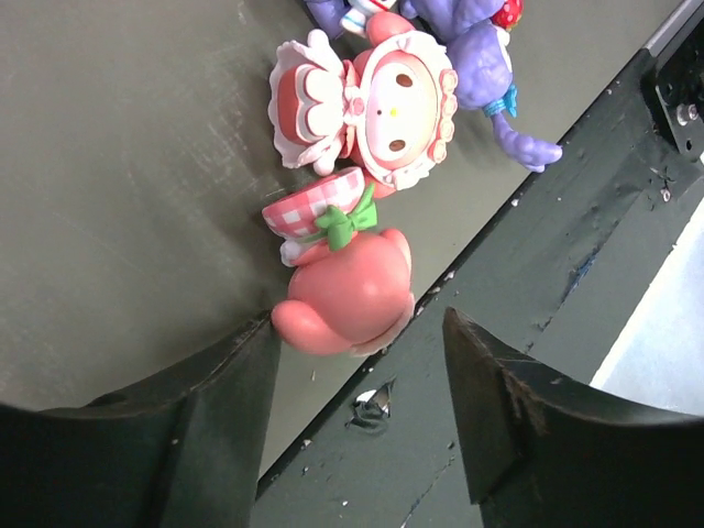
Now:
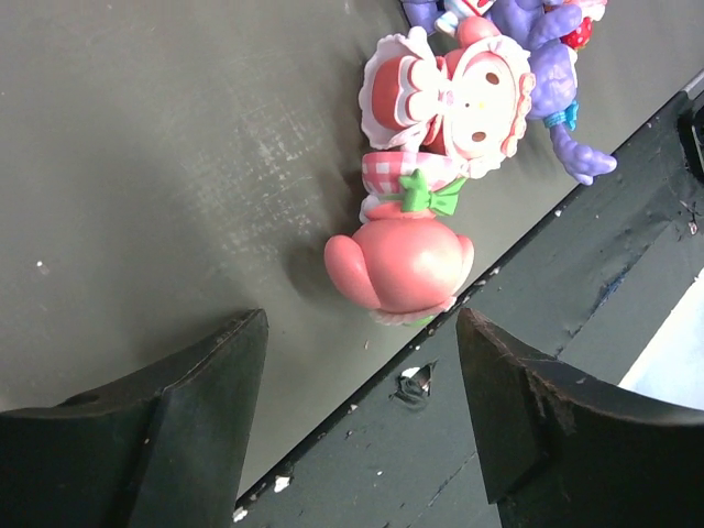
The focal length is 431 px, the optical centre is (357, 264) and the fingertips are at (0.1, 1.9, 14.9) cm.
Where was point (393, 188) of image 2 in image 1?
[311, 230]
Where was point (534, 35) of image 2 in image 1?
[457, 20]
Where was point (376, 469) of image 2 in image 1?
[341, 499]
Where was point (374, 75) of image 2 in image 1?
[277, 87]
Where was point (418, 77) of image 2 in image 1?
[314, 89]
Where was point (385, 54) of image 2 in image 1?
[284, 64]
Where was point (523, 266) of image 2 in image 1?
[480, 265]
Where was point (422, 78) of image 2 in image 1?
[320, 90]
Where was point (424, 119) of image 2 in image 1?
[330, 133]
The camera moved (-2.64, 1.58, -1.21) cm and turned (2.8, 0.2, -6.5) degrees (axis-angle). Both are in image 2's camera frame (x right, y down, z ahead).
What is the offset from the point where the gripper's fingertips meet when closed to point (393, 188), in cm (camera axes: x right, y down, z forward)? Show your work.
In image 1: (311, 230)
Lens distortion: small
With the camera's turn undone = (311, 230) rotated by (-2.8, -0.2, 6.5) degrees = (313, 246)
Disparity in x = 313 - 393 = -80 px
Pixels from centre = 313 - 357 = -44 px
Depth = (focal length * move right - pixels from centre * move ahead) / disparity = (431 * (-2.64) - (-44) * (-1.21)) / (-80) = (-1137.84 - 53.24) / (-80) = -1191.08 / (-80) = 14.9 cm
Right of the camera = (x - centre x) * depth / focal length = (393 - 357) * 14.9 / 431 = 1.2 cm
Down from the camera = (y - centre y) * depth / focal length = (188 - 264) * 14.9 / 431 = -2.6 cm
From the fingertips = (right, down, depth) - fingertips = (1.2, -2.6, 14.9) - (0.1, 1.9, 14.9) = (1.1, -4.5, 0.0) cm
Between the fingers? no
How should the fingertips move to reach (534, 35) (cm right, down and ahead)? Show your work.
In image 1: (457, 20)
Lens distortion: small
With the camera's turn undone = (457, 20) rotated by (-2.8, -0.2, 6.5) degrees = (478, 60)
Disparity in x = 478 - 534 = -56 px
Pixels from centre = 478 - 357 = 121 px
Depth = (focal length * move right - pixels from centre * move ahead) / disparity = (431 * (-2.64) - 121 * (-1.21)) / (-56) = (-1137.84 - (-146.41)) / (-56) = -991.43 / (-56) = 17.7 cm
Right of the camera ≈ 7.4 cm
Down from the camera ≈ -9.5 cm
From the fingertips = (right, down, depth) - fingertips = (7.4, -9.5, 17.7) - (0.1, 1.9, 14.9) = (7.3, -11.4, 2.8) cm
Between the fingers? no
